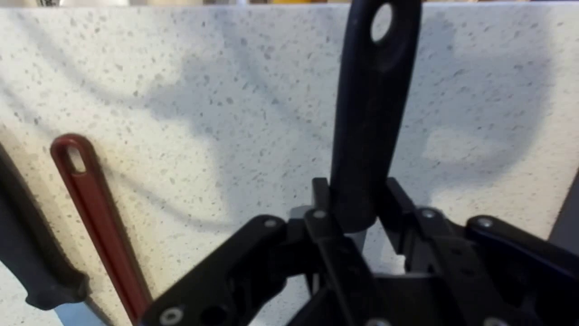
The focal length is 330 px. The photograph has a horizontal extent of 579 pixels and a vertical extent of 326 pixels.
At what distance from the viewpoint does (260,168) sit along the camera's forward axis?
0.22m

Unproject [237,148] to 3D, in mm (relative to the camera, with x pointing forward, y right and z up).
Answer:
(207, -34, 10)

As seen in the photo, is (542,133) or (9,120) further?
(542,133)

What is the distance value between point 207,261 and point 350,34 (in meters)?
0.08

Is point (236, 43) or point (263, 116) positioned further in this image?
point (263, 116)

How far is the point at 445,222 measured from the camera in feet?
0.40

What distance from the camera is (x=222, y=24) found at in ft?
0.57

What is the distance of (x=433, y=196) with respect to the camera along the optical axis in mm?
252

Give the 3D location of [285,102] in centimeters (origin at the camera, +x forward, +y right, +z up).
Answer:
(19.9, -0.4, 3.7)

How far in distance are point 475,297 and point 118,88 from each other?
0.18 metres

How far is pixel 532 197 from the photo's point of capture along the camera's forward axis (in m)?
0.27

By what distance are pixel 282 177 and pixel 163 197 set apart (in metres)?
0.08

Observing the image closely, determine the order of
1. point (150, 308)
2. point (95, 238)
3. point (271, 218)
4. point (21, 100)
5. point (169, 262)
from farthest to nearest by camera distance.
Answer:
point (169, 262) → point (95, 238) → point (21, 100) → point (271, 218) → point (150, 308)

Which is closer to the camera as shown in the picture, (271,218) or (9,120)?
(271,218)

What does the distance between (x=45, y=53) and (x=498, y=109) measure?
0.27 meters

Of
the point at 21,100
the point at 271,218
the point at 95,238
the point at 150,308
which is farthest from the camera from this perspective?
the point at 95,238

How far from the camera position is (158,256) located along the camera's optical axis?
0.23m

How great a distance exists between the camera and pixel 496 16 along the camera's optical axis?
7.77 inches

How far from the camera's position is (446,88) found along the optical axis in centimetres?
21.3

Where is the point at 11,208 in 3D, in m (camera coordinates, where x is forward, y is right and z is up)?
(0.183, -0.154, -0.025)

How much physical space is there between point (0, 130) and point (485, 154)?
30.5 cm

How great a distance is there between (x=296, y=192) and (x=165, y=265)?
108mm

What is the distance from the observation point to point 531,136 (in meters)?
0.24
